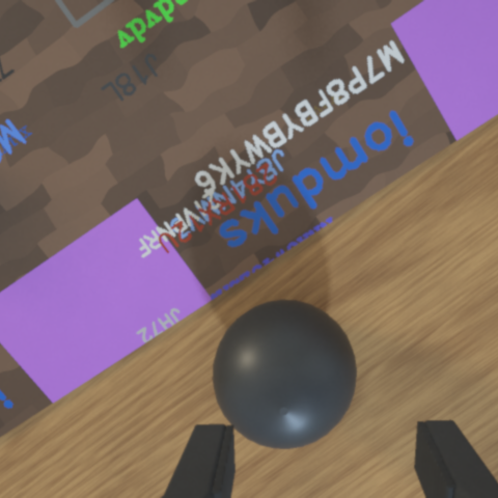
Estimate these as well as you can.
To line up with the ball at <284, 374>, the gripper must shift left.
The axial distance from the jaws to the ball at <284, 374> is 1.3 inches.
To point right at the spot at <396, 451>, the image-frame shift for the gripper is down.
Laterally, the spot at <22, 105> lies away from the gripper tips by 4.7 inches left.
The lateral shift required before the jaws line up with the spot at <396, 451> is 1.7 inches right.
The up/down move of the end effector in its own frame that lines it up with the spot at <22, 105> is 3.9 inches up.
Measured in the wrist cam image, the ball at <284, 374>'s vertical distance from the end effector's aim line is 0.2 inches up.
